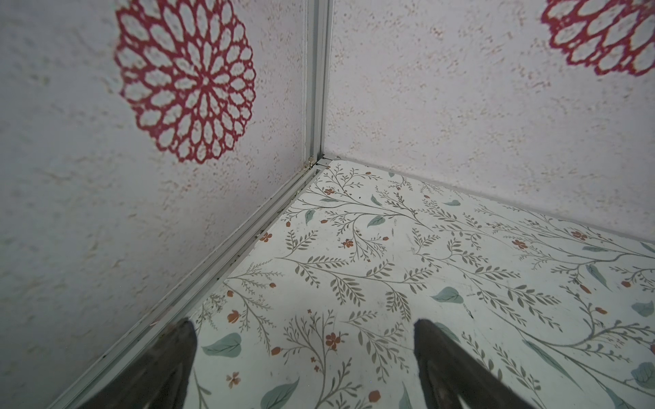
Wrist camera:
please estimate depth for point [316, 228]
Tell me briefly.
Its depth is about 315 mm.
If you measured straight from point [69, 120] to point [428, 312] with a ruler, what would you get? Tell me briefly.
The distance is about 343 mm.
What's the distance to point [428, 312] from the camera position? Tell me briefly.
It's about 228 mm away.
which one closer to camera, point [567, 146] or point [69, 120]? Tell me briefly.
Point [69, 120] is closer to the camera.
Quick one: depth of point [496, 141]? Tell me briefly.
It's about 364 mm away.
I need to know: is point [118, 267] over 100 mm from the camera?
Yes.
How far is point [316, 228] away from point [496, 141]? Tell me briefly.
approx 319 mm
